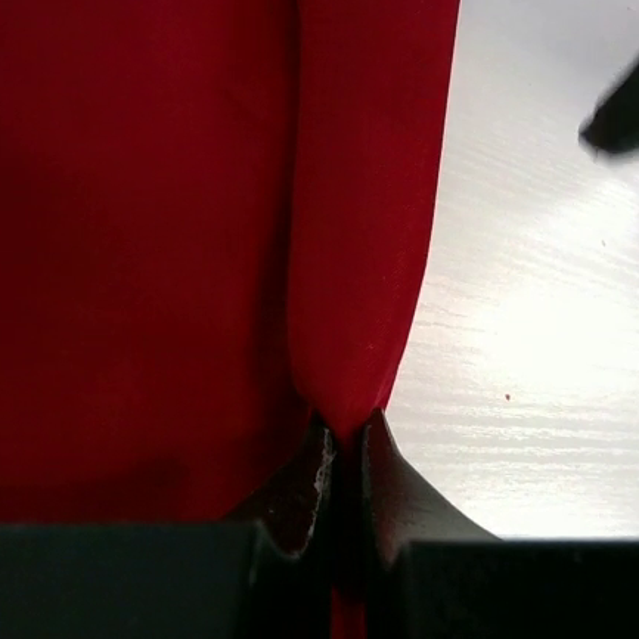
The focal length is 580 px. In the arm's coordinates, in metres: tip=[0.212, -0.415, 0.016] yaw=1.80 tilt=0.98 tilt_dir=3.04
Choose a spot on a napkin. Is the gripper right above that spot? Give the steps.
Napkin: at (357, 258)
Spot straight below the gripper: (328, 417)
Error right in the picture ≈ 0.004 m
Error up in the picture ≈ 0.042 m
Picture right, in the arm's axes = (cos(yaw), sin(yaw)) = (cos(1.80), sin(1.80)) = (-0.227, 0.974)
Picture up, in the arm's axes = (-sin(yaw), cos(yaw)) = (-0.974, -0.227)
Move = error right * picture right + error up * picture up = 0.004 * (-0.227, 0.974) + 0.042 * (-0.974, -0.227) = (-0.042, -0.006) m
Target = tip + move = (0.212, -0.415) + (-0.042, -0.006) = (0.170, -0.421) m
Length of the move = sqrt((-0.042)^2 + (-0.006)^2) = 0.042 m
Lined up (within 0.02 m)? 0.042 >= 0.02, so no
